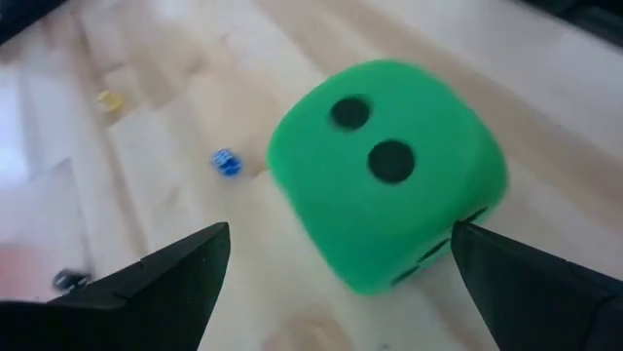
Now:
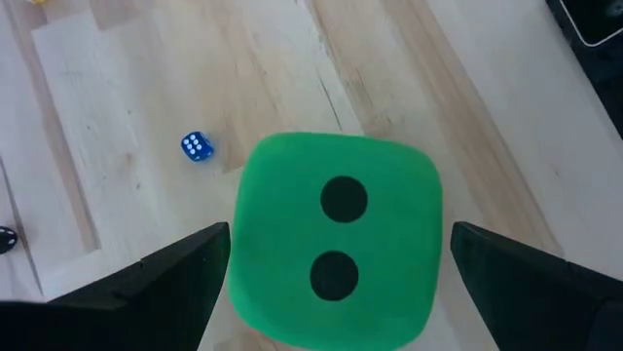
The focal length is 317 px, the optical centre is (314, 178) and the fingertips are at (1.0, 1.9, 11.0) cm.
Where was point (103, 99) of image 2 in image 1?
[155, 154]
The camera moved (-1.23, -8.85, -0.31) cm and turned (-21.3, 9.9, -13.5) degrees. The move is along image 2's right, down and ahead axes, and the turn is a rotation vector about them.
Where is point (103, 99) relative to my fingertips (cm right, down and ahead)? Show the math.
Match in image 1: (155, 154)
Lens distortion: small
Without the rotation = (155, 154) rotated by (21.3, -9.9, 13.5) degrees = (79, -41)
Shift in y = -41 - 99 = -140 px
Pixels from centre = -41 - 178 = -219 px
Depth = (focal length × move down - pixels from centre × move ahead) / shift = (317 × (-8.85) - (-219) × (-0.31)) / (-140) = (-2805.45 - 67.89) / (-140) = -2873.34 / (-140) = 20.5 cm
Right of the camera ≈ -13.8 cm
Down from the camera ≈ -5.2 cm
Offset = (right, down, depth) - fingertips = (-13.8, -5.2, 20.5) - (1.0, 1.9, 11.0) = (-14.8, -7.1, 9.5) cm
Would the fingertips close on that exact spot? no
